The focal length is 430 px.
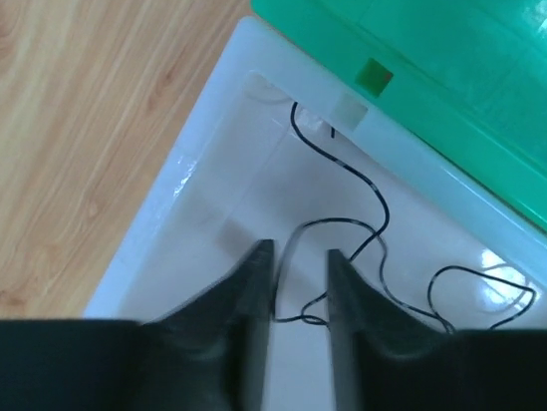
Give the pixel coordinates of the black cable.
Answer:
(387, 210)

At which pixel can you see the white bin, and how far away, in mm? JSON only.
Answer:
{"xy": [171, 197], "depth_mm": 125}

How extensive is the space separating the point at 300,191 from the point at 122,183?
97 millimetres

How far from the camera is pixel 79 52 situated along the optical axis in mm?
214

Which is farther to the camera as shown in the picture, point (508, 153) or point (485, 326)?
point (485, 326)

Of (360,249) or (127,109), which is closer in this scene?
(360,249)

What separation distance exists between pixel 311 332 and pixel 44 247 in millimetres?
165

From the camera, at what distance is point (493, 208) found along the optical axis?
95 millimetres

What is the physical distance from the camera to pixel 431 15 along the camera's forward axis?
0.154 metres

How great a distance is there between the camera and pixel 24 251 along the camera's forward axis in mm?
268

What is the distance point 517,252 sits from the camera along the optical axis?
0.316 feet

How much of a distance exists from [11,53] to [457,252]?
0.786 ft

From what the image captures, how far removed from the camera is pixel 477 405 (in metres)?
0.033

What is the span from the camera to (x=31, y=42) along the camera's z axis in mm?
222

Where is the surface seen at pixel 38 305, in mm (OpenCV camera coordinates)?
(-147, 63, 278)

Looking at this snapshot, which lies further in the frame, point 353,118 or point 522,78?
point 522,78

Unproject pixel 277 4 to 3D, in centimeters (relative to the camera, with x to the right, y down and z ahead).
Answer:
(0.1, -4.6, 9.8)

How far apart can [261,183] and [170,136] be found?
5.1cm

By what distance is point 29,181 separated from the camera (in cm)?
25.0

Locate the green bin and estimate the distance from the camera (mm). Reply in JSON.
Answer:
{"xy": [490, 77], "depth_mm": 153}
